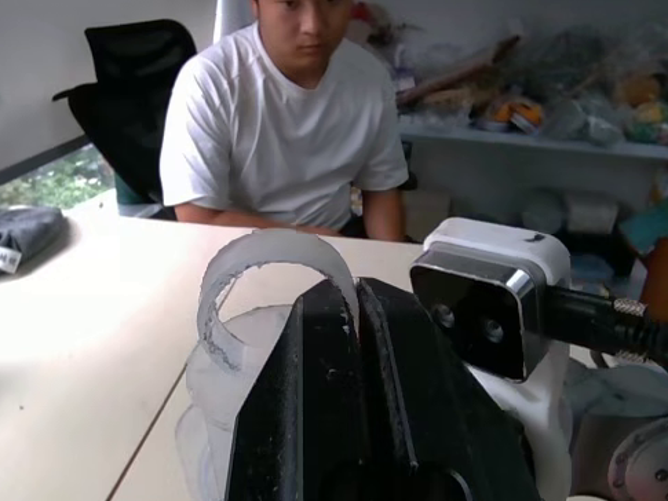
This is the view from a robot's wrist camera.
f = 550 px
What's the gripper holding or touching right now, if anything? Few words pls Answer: rim of a translucent plastic container
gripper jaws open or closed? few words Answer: closed, or nearly so
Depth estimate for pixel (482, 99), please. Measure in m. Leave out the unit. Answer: 1.49
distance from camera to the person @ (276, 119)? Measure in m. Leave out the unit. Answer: 0.97
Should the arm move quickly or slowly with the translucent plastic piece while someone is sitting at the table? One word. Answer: slowly
